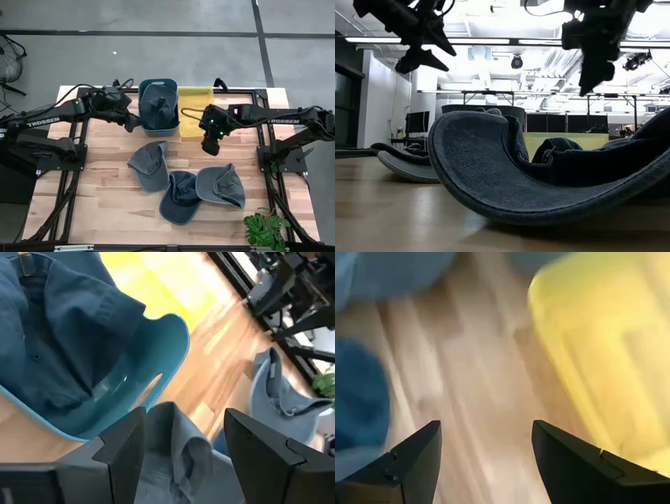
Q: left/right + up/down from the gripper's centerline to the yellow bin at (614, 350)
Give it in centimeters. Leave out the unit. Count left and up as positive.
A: -13.2, +0.7
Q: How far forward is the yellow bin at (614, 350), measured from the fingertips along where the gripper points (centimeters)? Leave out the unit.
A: 13.7
